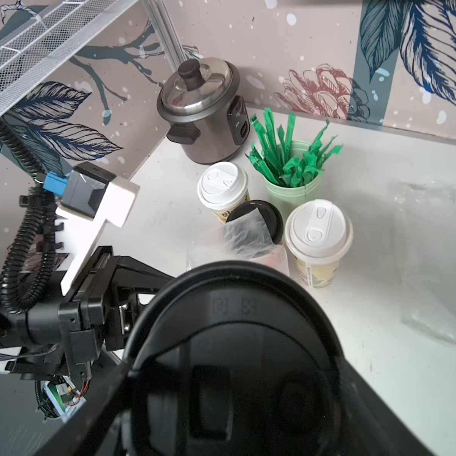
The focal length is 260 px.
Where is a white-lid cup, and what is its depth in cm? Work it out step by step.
Location: (318, 228)
Edge pixels: (293, 254), (352, 228)
Apparent size = √((352 − 293)² + (254 − 228)²) = 64 px
True size ≈ 8.5 cm
Distance from the camera = focal length × true size ÷ apparent size = 260 × 8.5 ÷ 64 = 34.5 cm
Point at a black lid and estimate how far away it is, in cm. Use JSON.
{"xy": [270, 214], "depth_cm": 37.4}
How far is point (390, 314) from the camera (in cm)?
43.2
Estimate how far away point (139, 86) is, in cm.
78.4
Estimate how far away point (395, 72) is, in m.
0.553
